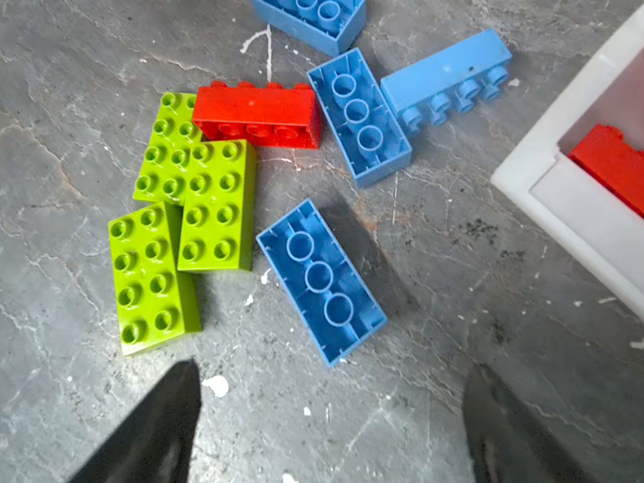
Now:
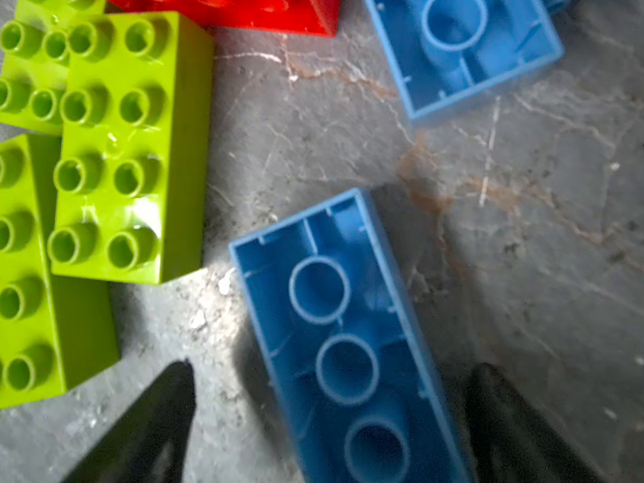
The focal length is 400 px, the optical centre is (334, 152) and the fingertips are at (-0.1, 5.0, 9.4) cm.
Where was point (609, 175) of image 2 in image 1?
[448, 204]
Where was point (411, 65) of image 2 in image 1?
[354, 157]
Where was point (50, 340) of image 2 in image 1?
[176, 305]
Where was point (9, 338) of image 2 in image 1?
[152, 307]
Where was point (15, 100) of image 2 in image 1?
[152, 185]
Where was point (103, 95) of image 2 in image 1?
[208, 178]
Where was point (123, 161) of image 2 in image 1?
[221, 207]
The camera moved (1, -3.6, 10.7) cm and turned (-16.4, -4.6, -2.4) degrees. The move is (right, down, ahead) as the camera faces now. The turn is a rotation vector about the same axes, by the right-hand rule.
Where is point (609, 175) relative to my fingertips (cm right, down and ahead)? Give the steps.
Same point in image 1: (448, 204)
Lens distortion: small
Without the rotation = (448, 204) rotated by (16.4, 4.6, 2.4) degrees = (484, 94)
Disparity in x = 484 - 609 = -125 px
Pixels from centre = 484 - 334 = 150 px
Depth = (focal length * move right - pixels from centre * move ahead) / disparity = (400 * 1 - 150 * 10.7) / (-125) = (400 - 1605) / (-125) = -1205 / (-125) = 9.6 cm
Right of the camera = (x - centre x) * depth / focal length = (609 - 334) * 9.6 / 400 = 6.6 cm
Down from the camera = (y - centre y) * depth / focal length = (175 - 152) * 9.6 / 400 = 0.6 cm
From the fingertips = (right, down, depth) - fingertips = (6.6, 0.6, 9.6) - (-0.1, 5.0, 9.4) = (6.7, -4.4, 0.2) cm
Between the fingers? no
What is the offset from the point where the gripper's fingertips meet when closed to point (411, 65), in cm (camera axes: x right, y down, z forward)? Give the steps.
Same point in image 1: (354, 157)
Lens distortion: small, but non-square pixels can throw off triangulation
Depth ~ 9.0 cm
Right of the camera ~ 1.7 cm
Down from the camera ~ -1.8 cm
From the fingertips = (right, down, depth) - fingertips = (1.7, -1.8, 9.0) - (-0.1, 5.0, 9.4) = (1.8, -6.8, -0.4) cm
Between the fingers? no
